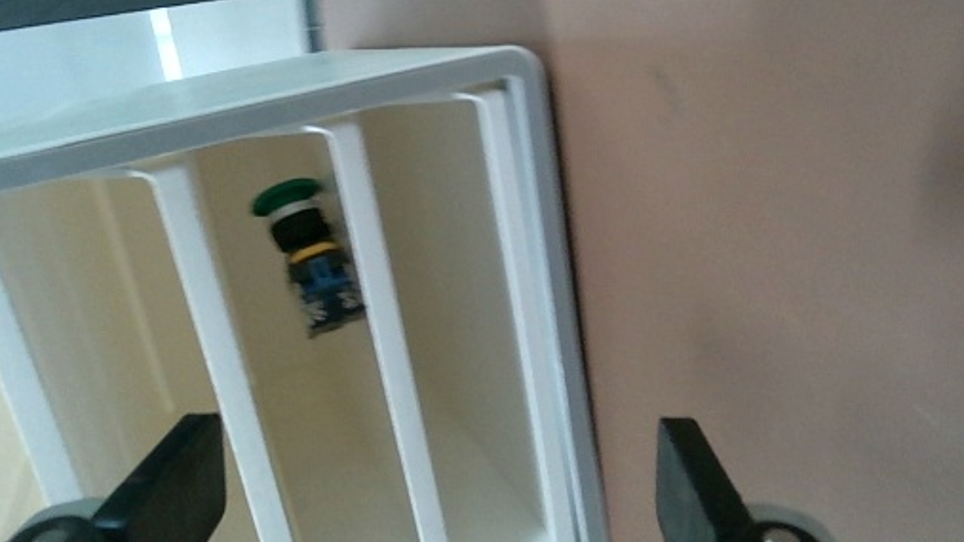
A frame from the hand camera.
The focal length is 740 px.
How much more forward travel do the fingers need to be level with the green-capped button at pixel (x=295, y=213)? Reply in plain English.
Along where the gripper points, the separation between its tips and the green-capped button at pixel (x=295, y=213) is 22.7 cm.
The green-capped button at pixel (x=295, y=213) - right of the hand or not? Return a boolean.
False
